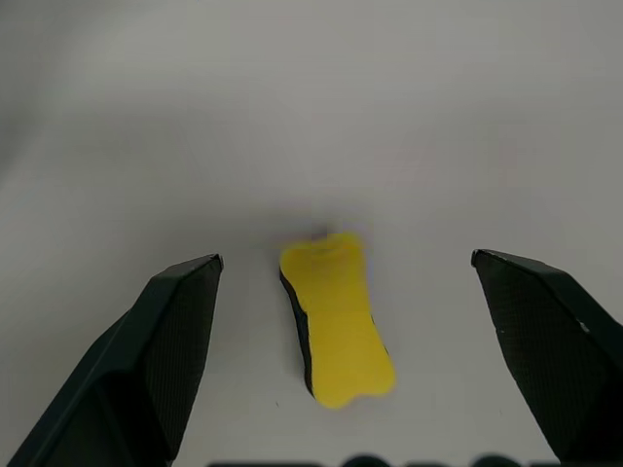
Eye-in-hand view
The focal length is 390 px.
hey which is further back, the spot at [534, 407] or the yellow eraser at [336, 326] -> The yellow eraser at [336, 326].
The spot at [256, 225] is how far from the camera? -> 18.0 cm.
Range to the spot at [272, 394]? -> 16.5 cm.
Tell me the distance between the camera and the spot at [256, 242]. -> 17.9 cm.
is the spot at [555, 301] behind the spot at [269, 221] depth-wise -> No.
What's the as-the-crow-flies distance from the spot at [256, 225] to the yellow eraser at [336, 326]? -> 5.9 cm.
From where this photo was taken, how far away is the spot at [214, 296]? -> 9.7 cm.
